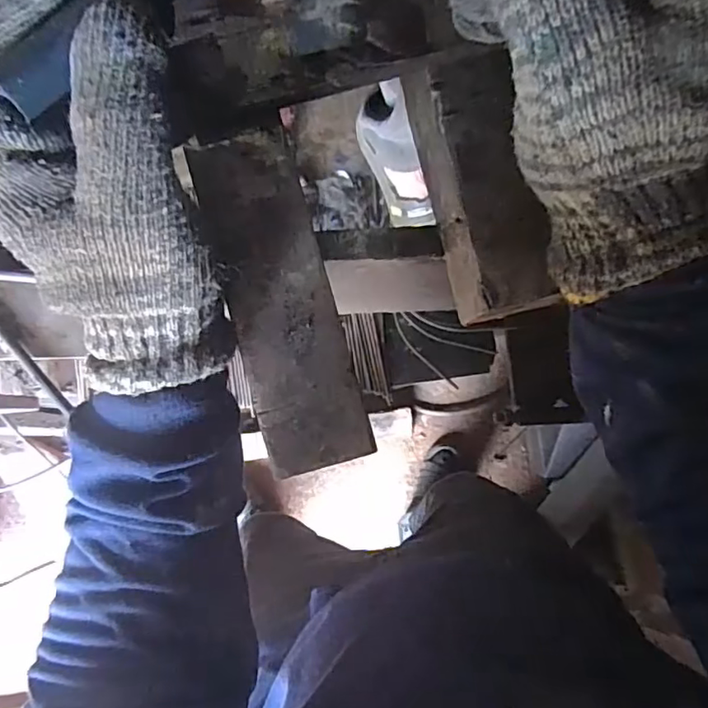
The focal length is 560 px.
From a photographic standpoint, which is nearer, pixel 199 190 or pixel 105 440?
pixel 105 440

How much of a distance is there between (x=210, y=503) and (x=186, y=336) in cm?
8.6

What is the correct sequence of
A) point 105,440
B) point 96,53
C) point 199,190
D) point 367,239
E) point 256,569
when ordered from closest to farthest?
point 96,53, point 105,440, point 199,190, point 367,239, point 256,569

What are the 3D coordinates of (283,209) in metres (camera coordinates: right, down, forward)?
(-0.035, -0.067, 0.263)

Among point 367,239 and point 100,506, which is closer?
point 100,506

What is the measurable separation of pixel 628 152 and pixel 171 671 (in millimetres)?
289

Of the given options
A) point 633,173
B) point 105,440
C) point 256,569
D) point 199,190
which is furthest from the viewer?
point 256,569

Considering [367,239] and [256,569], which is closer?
[367,239]

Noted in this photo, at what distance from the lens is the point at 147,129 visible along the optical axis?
171 millimetres

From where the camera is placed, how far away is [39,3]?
169mm

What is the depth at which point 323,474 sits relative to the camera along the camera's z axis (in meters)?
1.254

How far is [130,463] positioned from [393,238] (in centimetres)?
18.0

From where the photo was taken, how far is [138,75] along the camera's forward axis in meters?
0.167

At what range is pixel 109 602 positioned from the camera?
242mm

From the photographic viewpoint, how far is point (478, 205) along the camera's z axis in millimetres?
269

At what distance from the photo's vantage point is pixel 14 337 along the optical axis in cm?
28.3

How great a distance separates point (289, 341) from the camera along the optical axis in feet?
0.849

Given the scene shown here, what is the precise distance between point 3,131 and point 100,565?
0.604 feet

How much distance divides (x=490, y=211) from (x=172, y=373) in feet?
0.525

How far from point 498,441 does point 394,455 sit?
0.229 metres

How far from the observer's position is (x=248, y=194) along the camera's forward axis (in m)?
0.262

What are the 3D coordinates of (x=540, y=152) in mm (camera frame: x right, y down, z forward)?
(63, -70, 210)

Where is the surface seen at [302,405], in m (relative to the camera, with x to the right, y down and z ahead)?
(-0.026, 0.024, 0.257)
